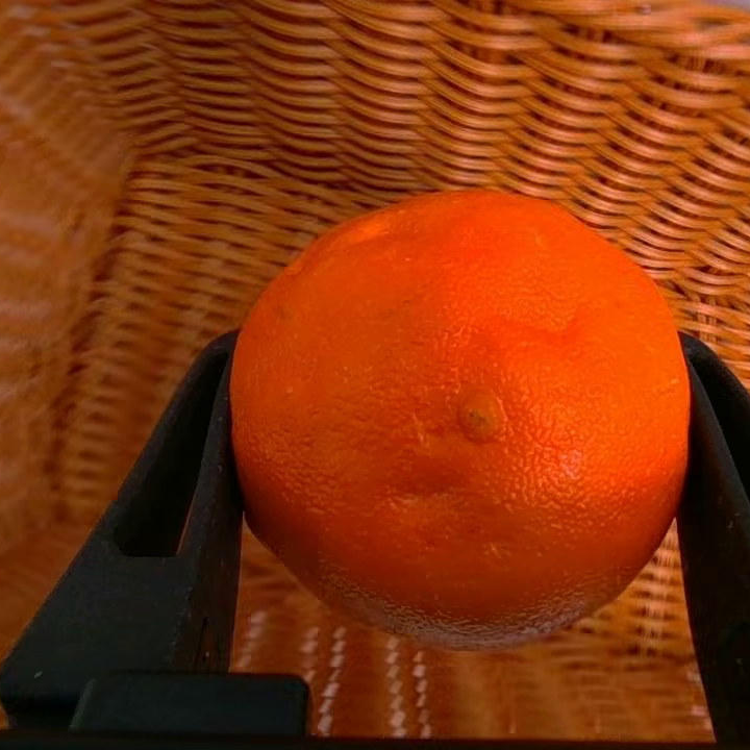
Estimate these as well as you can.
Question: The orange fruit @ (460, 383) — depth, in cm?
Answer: 8 cm

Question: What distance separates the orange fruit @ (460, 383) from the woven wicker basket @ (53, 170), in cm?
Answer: 15 cm

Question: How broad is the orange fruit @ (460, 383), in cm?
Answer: 6 cm

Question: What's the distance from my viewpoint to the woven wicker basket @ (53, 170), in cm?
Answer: 18 cm

